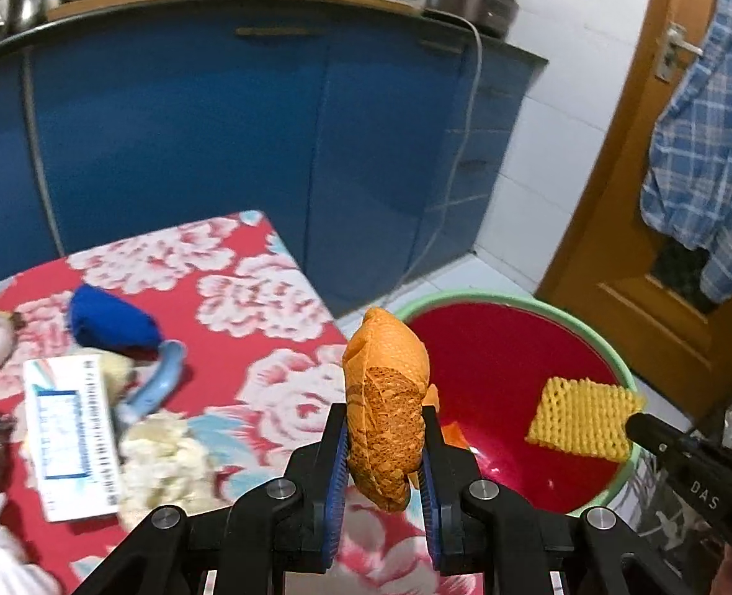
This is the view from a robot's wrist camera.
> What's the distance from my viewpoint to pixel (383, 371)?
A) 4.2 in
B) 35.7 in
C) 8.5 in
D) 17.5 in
A
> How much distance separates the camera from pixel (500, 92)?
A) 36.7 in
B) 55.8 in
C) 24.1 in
A
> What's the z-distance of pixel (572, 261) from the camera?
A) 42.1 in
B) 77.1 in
A
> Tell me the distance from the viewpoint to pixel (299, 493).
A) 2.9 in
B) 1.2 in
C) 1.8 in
A
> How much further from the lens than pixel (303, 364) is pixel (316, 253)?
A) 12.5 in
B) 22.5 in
B
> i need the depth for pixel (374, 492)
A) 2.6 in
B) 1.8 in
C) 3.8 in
C
